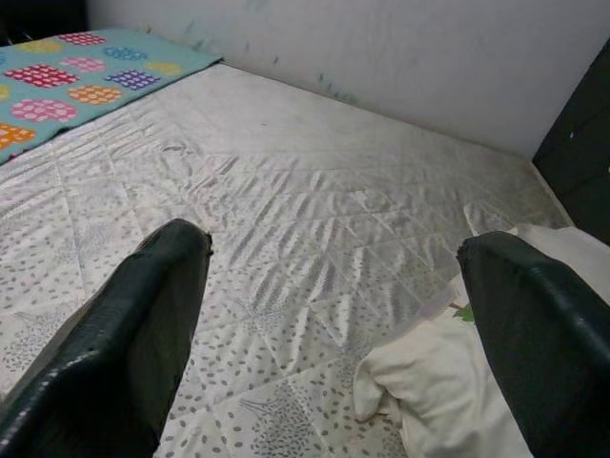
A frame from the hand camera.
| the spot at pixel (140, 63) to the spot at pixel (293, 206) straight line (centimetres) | 79.1 |
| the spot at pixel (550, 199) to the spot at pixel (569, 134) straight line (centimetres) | 22.8 |
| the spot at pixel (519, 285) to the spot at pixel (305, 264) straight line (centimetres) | 57.4 |
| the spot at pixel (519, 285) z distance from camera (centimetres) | 7.7 |
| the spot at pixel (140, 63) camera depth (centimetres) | 120.3 |
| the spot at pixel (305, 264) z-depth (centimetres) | 64.7 |
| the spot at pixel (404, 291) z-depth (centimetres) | 65.4 |
